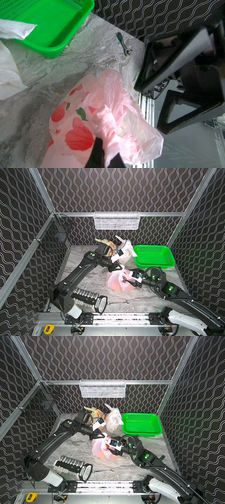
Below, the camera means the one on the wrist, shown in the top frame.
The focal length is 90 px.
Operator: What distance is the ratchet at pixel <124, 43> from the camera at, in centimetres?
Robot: 55.3 cm
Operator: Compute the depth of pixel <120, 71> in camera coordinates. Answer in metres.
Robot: 0.475 m
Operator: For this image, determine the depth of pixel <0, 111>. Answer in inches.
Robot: 10.0 in
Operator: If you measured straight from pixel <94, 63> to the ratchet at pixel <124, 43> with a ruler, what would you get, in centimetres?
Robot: 23.6 cm
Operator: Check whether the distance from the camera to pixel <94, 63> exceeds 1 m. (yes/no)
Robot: No
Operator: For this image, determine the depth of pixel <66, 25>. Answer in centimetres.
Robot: 43.5 cm
